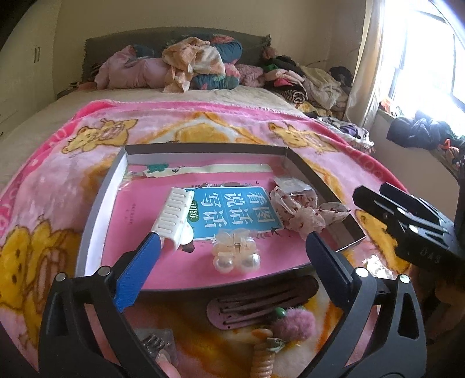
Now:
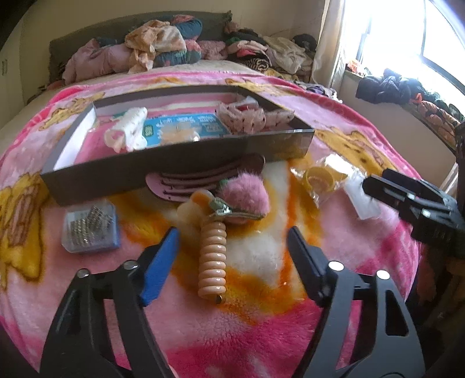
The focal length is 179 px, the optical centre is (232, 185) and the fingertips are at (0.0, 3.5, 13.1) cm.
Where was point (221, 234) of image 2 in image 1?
[271, 362]
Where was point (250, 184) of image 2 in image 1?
[305, 322]
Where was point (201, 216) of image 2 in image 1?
[256, 342]
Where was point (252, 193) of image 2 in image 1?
[305, 331]
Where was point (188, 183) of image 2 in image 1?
[244, 308]
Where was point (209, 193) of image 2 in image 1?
[269, 331]
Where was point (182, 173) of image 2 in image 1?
[236, 295]
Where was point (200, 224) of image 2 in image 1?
[255, 347]
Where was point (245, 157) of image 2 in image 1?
[299, 279]
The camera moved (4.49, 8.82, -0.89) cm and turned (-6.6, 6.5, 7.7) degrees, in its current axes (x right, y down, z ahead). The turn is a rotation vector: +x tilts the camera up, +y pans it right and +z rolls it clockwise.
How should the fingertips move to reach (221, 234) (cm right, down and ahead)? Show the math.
In image 1: (271, 362)
Lens distortion: too large to triangulate
Depth ≈ 11.5 cm
Right of the camera = (x - centre x) · depth / focal length = (221 - 232) · 11.5 / 179 = -0.7 cm
Down from the camera = (y - centre y) · depth / focal length = (234 - 185) · 11.5 / 179 = 3.1 cm
From the fingertips = (right, down, depth) - fingertips = (-0.7, 3.1, 11.5) - (0.0, 3.5, 13.1) = (-0.7, -0.4, -1.6) cm
If I closed now, would that point be between the fingertips? yes
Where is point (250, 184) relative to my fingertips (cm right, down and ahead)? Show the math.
In image 1: (305, 322)
Lens distortion: too large to triangulate
Depth ≈ 12.8 cm
Right of the camera = (x - centre x) · depth / focal length = (250 - 232) · 12.8 / 179 = 1.3 cm
Down from the camera = (y - centre y) · depth / focal length = (184 - 185) · 12.8 / 179 = -0.1 cm
From the fingertips = (right, down, depth) - fingertips = (1.3, -0.1, 12.8) - (0.0, 3.5, 13.1) = (1.3, -3.6, -0.3) cm
If I closed now, would that point be between the fingertips? no
